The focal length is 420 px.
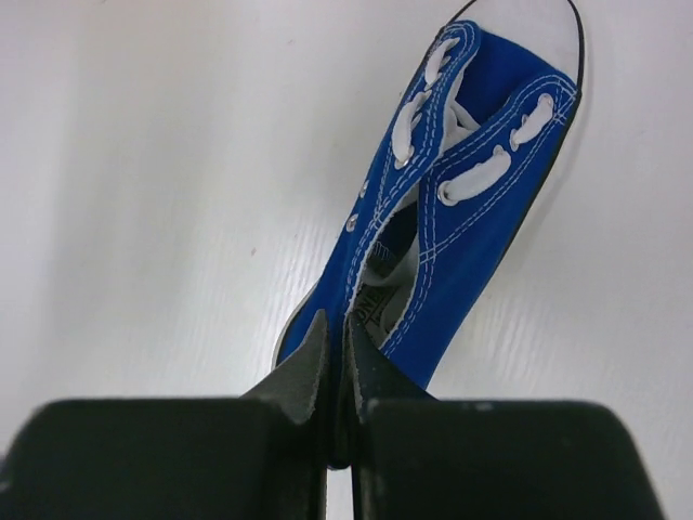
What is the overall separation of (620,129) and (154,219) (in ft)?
0.980

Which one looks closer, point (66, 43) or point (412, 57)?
point (412, 57)

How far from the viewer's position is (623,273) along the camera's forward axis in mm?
232

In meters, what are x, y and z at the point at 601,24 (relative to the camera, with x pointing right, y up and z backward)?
(0.142, 0.131, -0.231)

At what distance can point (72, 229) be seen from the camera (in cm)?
31.7

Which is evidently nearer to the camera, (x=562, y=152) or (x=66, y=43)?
(x=562, y=152)

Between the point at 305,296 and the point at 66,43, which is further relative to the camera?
the point at 66,43

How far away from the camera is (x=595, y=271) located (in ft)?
0.770

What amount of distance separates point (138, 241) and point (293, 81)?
0.157 meters

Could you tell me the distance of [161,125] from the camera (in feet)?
0.973

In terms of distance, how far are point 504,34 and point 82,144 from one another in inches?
11.79

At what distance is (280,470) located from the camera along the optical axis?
4.2 centimetres

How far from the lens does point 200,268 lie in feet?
0.959

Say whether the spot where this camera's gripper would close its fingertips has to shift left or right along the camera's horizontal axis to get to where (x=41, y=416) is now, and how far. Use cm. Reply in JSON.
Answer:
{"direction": "left", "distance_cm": 2.3}

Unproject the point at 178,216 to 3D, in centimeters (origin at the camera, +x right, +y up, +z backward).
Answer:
(-11.6, 3.2, -29.5)

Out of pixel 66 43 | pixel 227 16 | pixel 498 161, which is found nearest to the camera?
pixel 498 161

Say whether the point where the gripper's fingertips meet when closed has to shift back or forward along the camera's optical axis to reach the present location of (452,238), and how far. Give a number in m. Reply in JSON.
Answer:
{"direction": "forward", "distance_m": 0.024}

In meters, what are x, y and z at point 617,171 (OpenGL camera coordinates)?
(0.151, 0.049, -0.231)

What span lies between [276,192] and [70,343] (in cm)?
20.1

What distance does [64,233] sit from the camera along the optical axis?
31.9 cm

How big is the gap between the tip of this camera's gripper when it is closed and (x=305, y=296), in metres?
0.118

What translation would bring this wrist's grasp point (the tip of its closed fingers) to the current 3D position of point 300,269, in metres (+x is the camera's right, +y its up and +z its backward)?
(-0.027, 0.016, -0.126)

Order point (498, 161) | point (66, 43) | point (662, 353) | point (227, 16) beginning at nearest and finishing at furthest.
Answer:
1. point (498, 161)
2. point (662, 353)
3. point (227, 16)
4. point (66, 43)

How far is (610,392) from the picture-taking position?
9.24 inches

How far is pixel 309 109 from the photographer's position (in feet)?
0.890

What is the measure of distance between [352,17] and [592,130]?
158 mm

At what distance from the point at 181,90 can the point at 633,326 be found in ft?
1.050
